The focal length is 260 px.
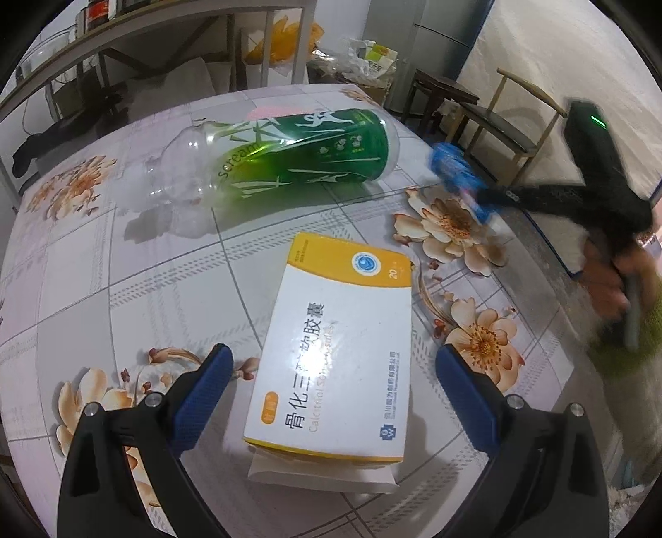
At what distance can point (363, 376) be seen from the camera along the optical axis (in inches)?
4.18

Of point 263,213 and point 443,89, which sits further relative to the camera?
point 443,89

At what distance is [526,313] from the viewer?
184mm

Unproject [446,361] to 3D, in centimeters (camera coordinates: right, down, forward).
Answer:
(5.1, 3.6, 10.0)

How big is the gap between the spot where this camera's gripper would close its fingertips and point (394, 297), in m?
0.042

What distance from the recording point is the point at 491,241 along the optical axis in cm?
22.5

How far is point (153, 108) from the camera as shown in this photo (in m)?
0.649

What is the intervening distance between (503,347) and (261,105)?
43.5cm

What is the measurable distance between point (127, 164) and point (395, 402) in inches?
14.29

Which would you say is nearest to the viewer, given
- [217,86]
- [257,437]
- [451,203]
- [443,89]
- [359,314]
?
[257,437]

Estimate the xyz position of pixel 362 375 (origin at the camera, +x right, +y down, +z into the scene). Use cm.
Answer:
(1.4, 4.2, 10.6)

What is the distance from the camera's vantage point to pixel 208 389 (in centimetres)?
8.5

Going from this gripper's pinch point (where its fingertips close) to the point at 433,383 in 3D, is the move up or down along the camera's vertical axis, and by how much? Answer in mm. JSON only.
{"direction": "down", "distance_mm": 31}

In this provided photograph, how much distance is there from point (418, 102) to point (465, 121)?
14.00 inches

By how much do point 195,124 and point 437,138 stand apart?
1.670m

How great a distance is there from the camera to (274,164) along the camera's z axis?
0.164 metres

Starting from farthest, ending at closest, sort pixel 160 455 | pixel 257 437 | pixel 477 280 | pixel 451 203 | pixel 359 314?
pixel 451 203, pixel 477 280, pixel 359 314, pixel 257 437, pixel 160 455

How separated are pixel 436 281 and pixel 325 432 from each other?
0.142 meters

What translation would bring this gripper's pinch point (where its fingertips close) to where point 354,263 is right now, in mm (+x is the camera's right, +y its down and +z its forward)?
(13, -43, 10)

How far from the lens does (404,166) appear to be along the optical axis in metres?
0.268

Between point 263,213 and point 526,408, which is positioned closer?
point 526,408

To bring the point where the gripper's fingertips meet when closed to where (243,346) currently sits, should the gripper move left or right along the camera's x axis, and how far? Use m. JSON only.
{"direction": "left", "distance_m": 0.051}

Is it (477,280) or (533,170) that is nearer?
(477,280)

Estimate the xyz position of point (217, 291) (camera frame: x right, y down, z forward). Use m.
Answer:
(-0.075, 0.008, 0.155)

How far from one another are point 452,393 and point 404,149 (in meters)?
0.301

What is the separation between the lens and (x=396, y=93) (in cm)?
137.5

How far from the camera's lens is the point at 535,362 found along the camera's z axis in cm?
15.8
